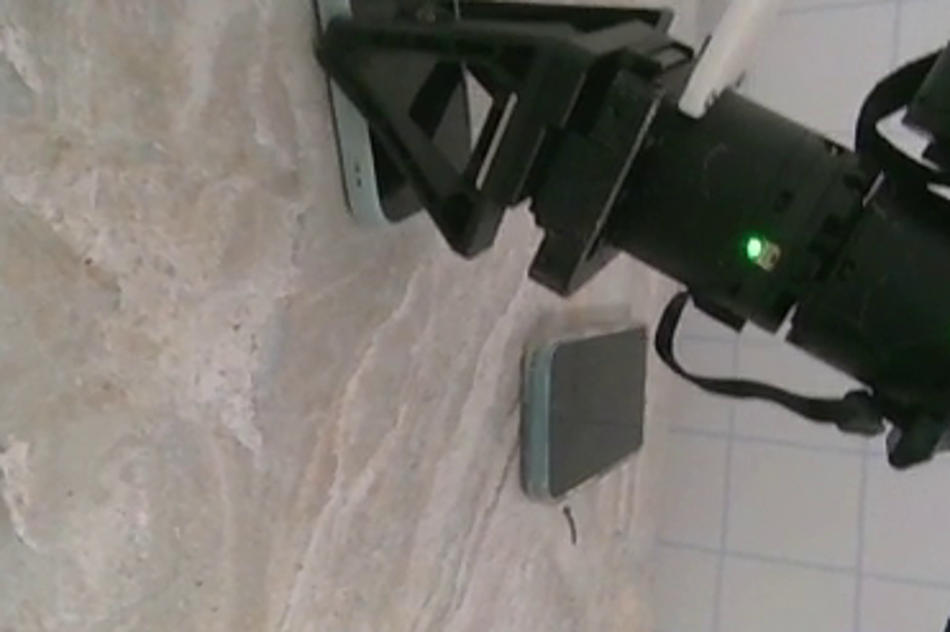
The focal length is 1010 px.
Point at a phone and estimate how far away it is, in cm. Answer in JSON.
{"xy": [585, 385], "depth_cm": 48.0}
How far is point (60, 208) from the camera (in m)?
0.23
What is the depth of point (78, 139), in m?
0.23
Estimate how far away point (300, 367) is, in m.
0.30
